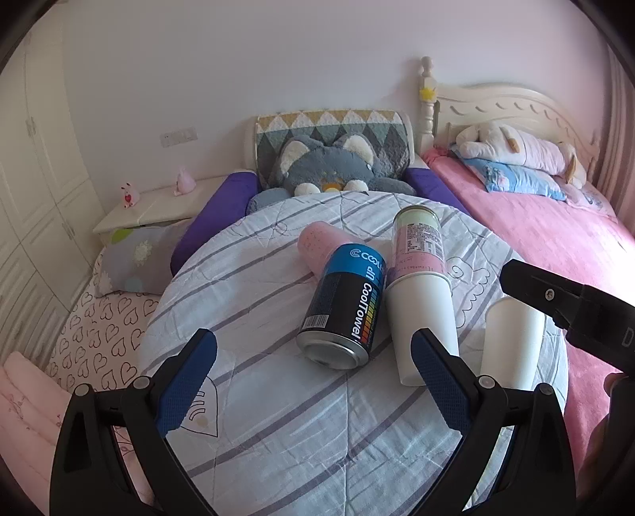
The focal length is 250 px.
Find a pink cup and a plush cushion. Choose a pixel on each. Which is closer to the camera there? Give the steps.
Pink cup: pixel (320, 239), depth ~ 27.6 cm
Plush cushion: pixel (135, 262), depth ~ 86.6 cm
Compare the depths: 27.6 < 86.6
Closer to the camera: pink cup
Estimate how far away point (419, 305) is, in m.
0.191
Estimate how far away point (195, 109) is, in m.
0.997
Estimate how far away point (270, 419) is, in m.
0.176
